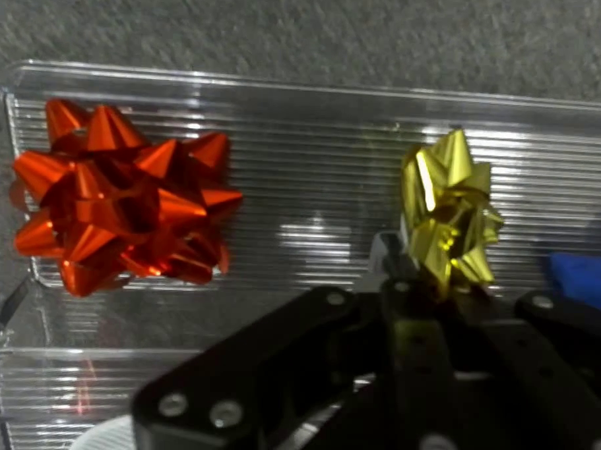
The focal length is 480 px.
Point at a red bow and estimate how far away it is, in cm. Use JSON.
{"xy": [119, 206], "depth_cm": 13.8}
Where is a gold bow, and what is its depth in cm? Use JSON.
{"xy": [449, 213], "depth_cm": 13.4}
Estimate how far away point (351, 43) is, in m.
0.158
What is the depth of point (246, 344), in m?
0.101
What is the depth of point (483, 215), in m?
0.134
